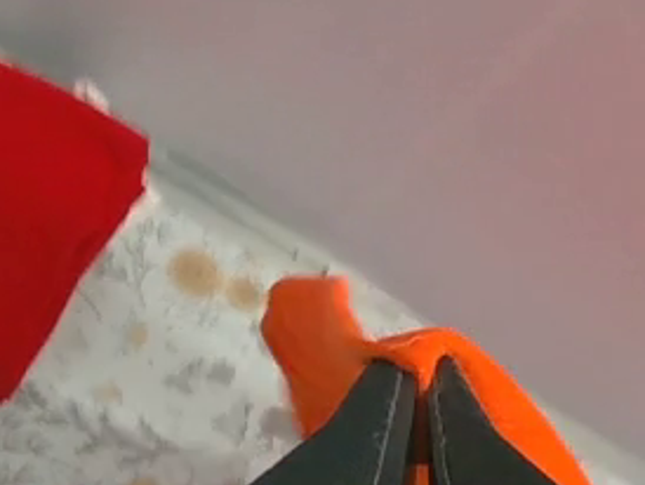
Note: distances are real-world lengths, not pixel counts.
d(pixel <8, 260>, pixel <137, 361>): 117 mm
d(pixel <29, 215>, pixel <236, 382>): 182 mm
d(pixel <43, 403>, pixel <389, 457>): 535 mm
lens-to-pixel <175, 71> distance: 666 mm
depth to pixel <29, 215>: 572 mm
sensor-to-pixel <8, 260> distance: 560 mm
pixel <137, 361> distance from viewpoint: 634 mm
